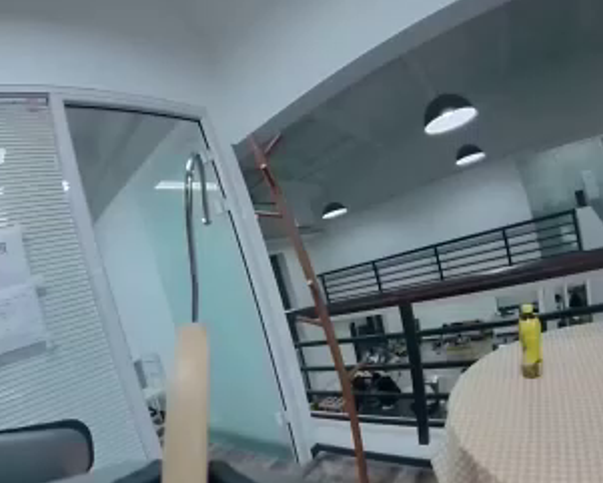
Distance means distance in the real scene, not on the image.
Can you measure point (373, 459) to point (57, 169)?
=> Around 94.3 in.
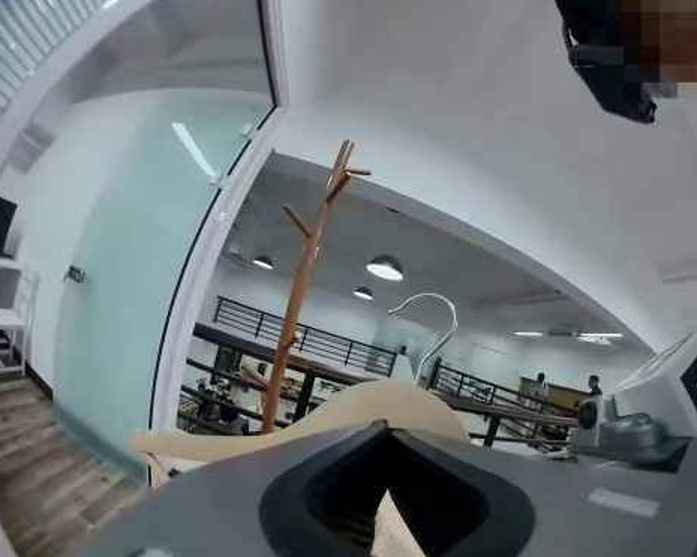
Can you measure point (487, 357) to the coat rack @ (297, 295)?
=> Around 327.7 in.
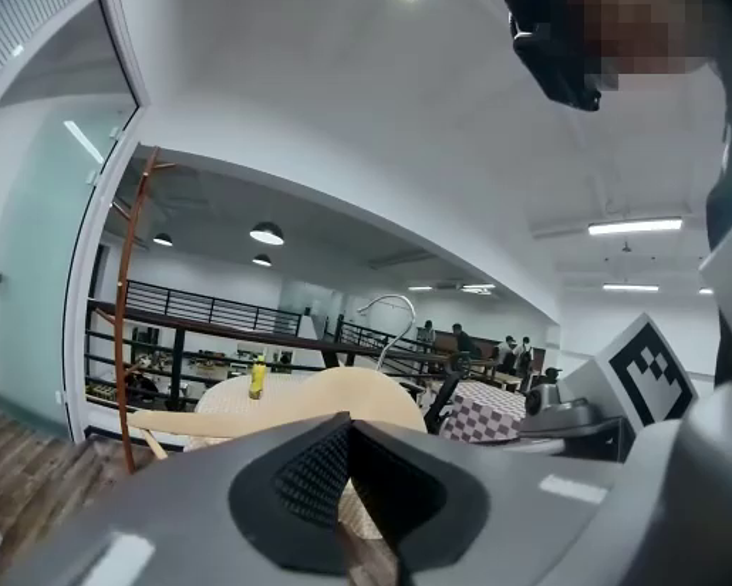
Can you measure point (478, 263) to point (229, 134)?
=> Around 120.0 in.
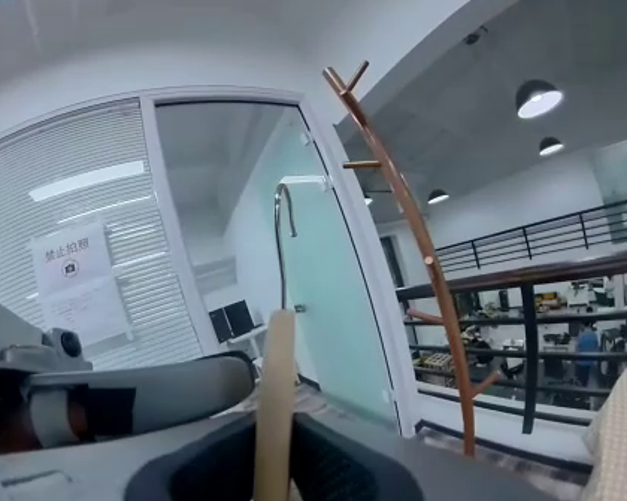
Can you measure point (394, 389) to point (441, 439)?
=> Around 20.4 in.
